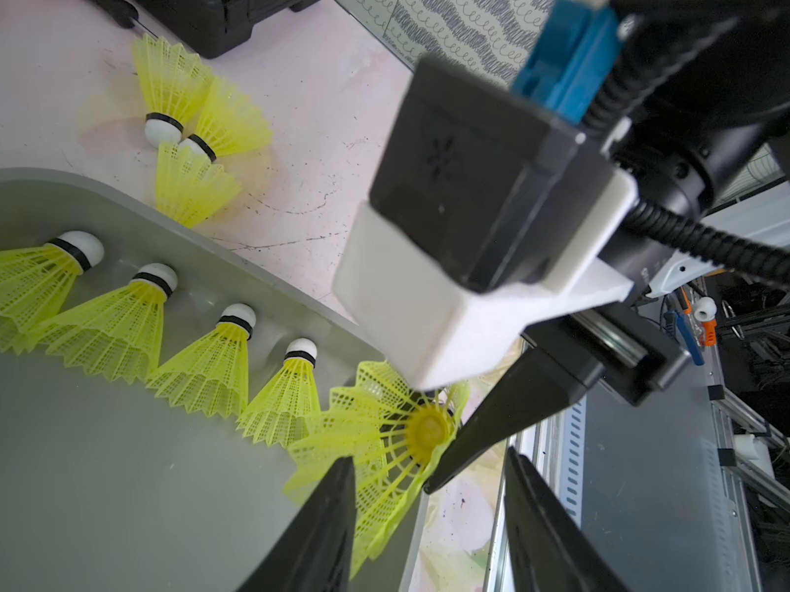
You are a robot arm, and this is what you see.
What's the distance from the claw tips to the grey storage box at column 93, row 487? (in millimeters) A rough figure will do.
approx. 257 mm

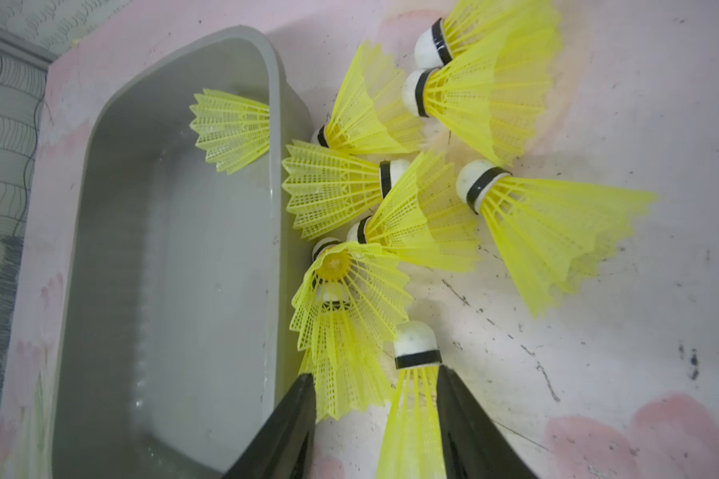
What's the distance from the claw tips to the grey storage box at column 277, row 207? (in millimeters) A rough figure will do.
approx. 101 mm

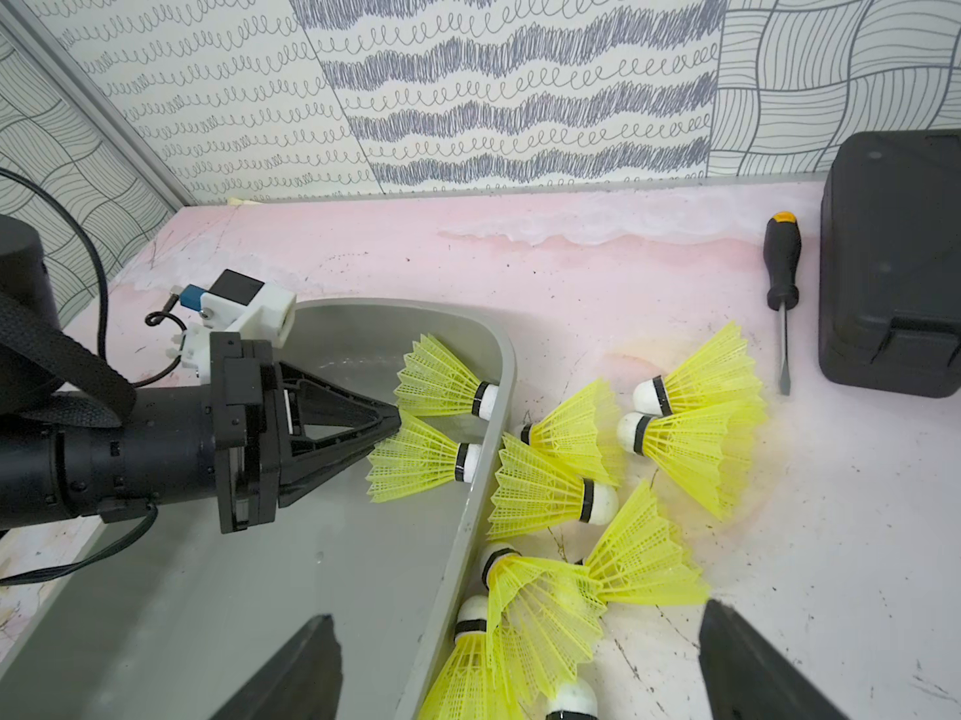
What's the distance from the claw tips to the loose shuttlecocks at column 573, row 491? (in millimeters) A rough figure will do.
approx. 176 mm

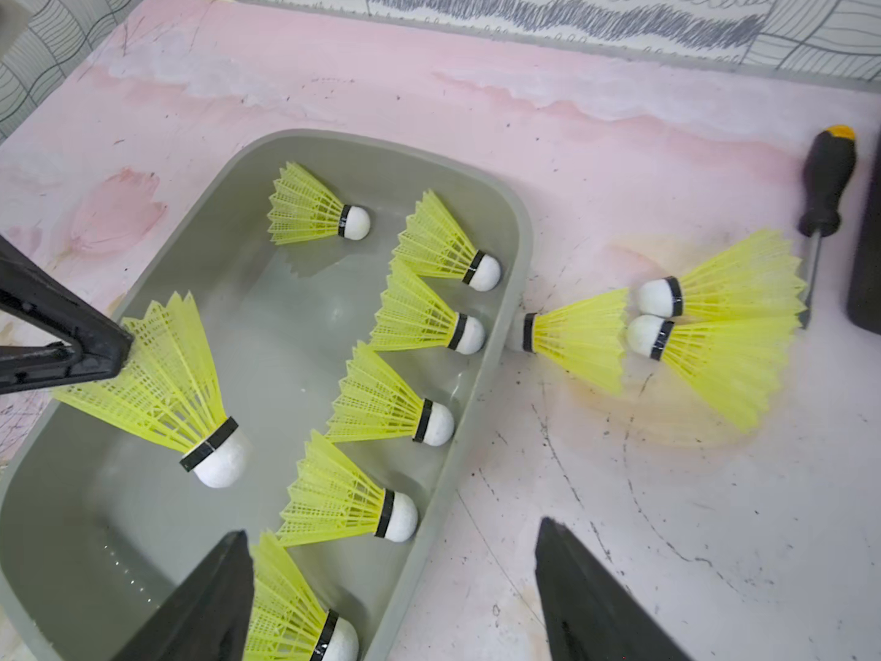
What's the distance from the claw tips to the screwdriver at column 827, row 180? (in millimeters) A rough figure will do.
approx. 392 mm

